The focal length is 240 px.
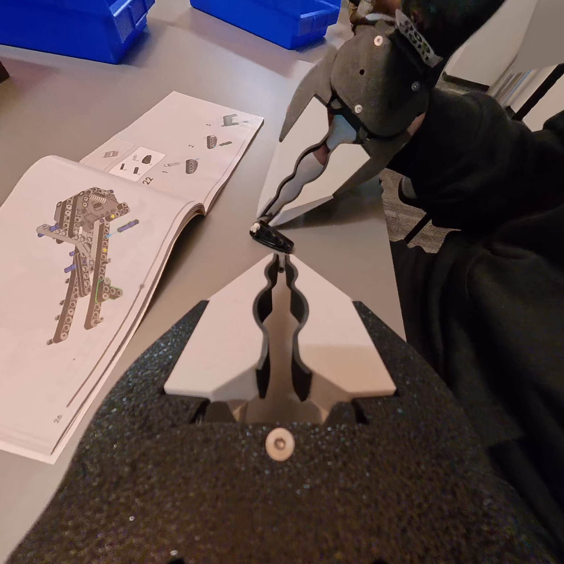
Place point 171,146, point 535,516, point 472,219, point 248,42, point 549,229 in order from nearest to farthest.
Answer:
1. point 535,516
2. point 549,229
3. point 171,146
4. point 472,219
5. point 248,42

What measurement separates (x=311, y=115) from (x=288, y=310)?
15.3cm

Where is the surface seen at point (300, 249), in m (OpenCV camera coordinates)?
(0.017, -0.030, 0.217)

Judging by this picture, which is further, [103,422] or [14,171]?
[14,171]

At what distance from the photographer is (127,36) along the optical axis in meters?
0.326

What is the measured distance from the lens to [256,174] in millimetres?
261

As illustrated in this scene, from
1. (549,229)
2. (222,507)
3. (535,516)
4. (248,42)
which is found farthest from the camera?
(248,42)

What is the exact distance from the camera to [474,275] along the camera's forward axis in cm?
22.2

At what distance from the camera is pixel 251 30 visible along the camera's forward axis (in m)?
0.502

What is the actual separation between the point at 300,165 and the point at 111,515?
307 millimetres

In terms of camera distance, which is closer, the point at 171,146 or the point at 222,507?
the point at 222,507

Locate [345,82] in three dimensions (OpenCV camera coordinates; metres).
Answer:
(0.046, -0.146, 0.174)

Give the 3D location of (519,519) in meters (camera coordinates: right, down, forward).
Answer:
(0.169, 0.169, 0.168)

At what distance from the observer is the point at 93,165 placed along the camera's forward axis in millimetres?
219

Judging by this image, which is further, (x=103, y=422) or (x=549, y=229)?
(x=549, y=229)

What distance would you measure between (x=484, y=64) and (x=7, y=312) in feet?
14.529

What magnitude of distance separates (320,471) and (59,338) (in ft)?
0.577

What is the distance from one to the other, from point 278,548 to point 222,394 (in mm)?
33

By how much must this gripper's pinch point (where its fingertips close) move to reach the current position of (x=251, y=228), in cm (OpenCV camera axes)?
(-2.7, -3.2, 5.3)

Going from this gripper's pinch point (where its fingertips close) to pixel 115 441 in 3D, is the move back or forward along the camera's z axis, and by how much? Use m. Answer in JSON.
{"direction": "back", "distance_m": 0.099}

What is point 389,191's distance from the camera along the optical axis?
1.564 metres

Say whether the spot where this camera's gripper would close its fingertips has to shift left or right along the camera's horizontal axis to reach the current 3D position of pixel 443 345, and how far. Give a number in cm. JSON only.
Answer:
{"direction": "right", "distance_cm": 15.3}

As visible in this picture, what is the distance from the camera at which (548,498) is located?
0.513 feet

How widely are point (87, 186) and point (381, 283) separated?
0.822 ft

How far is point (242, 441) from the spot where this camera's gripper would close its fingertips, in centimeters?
11.4

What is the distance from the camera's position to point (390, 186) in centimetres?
158.8

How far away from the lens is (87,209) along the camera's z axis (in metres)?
0.175
